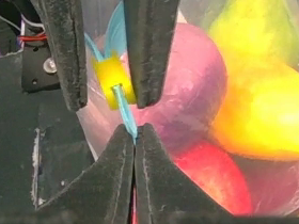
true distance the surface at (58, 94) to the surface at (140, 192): 0.370 m
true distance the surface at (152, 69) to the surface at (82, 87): 0.018 m
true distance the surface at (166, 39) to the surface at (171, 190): 0.040 m
